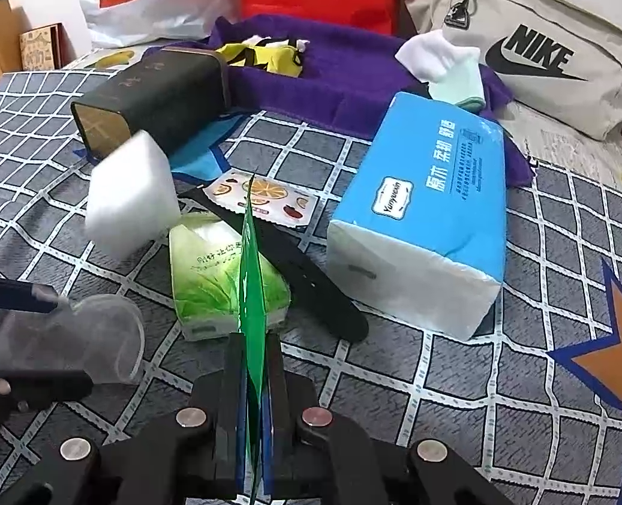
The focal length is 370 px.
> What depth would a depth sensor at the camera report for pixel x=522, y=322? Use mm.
195 mm
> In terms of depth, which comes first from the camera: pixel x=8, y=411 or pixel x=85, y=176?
pixel x=8, y=411
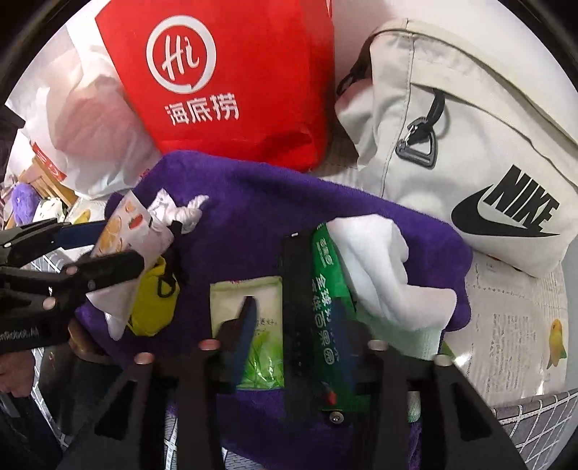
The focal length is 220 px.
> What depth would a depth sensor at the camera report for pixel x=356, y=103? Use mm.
166 mm
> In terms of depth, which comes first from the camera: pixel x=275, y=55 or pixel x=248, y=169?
pixel x=275, y=55
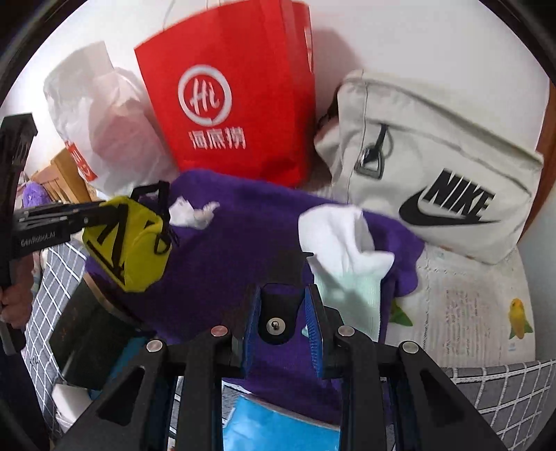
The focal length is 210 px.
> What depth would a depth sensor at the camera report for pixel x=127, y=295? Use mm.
179 mm
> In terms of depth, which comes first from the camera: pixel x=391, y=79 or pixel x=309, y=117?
pixel x=391, y=79
